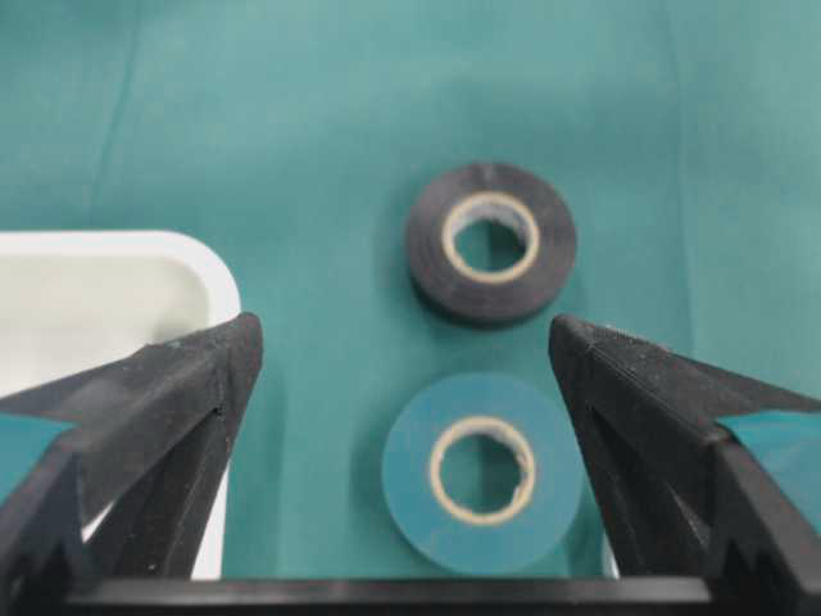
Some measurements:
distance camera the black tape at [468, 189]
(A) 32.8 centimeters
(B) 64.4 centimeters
A
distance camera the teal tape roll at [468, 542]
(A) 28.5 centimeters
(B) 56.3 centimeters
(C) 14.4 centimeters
A
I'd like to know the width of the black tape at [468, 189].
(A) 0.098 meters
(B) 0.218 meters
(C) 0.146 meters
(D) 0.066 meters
D
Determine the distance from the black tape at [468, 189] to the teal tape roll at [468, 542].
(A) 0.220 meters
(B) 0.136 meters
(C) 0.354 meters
B
